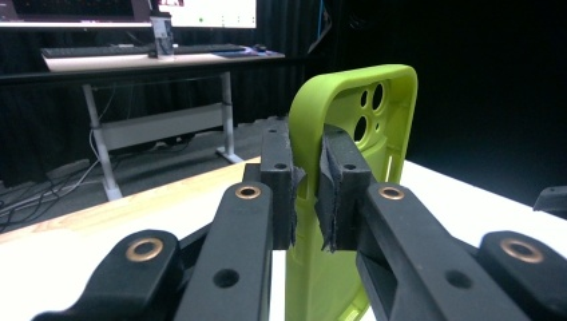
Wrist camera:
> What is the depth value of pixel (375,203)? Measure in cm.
7.0 cm
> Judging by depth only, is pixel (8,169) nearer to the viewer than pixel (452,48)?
No
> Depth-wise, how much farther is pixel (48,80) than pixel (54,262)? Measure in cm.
52.0 cm
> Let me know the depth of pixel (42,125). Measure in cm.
167.0 cm
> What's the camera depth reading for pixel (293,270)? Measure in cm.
12.3 cm
